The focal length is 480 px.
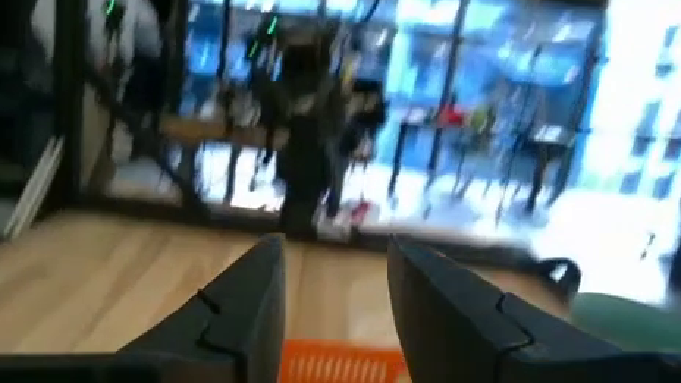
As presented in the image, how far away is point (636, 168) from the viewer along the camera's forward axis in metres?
4.178

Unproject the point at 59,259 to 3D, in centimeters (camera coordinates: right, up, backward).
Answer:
(-33.5, -8.1, -54.5)

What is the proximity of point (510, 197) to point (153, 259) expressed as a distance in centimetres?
401.7

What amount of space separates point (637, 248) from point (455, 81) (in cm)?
195.9

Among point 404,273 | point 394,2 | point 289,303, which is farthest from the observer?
point 394,2

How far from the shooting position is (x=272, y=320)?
0.082 metres

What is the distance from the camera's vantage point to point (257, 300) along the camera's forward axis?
0.073 meters

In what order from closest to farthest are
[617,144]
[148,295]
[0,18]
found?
1. [148,295]
2. [0,18]
3. [617,144]

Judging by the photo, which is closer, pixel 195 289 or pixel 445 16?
pixel 195 289

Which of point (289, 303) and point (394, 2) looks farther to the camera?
point (394, 2)

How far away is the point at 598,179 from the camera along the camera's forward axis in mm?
4192

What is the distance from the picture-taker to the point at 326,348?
36.7 centimetres

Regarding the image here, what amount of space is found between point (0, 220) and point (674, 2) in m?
4.705

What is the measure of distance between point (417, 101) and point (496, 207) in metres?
1.157

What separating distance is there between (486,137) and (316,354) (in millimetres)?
4002

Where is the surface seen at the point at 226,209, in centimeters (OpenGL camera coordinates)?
(-18.0, -2.7, -74.2)

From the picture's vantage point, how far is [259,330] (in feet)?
0.229

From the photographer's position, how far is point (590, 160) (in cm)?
417.3

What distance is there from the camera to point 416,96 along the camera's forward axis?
158.77 inches

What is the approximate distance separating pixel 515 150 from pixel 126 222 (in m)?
3.910

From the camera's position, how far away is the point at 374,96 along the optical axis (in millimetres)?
552

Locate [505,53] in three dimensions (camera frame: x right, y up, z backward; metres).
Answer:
(1.330, 1.122, -3.957)
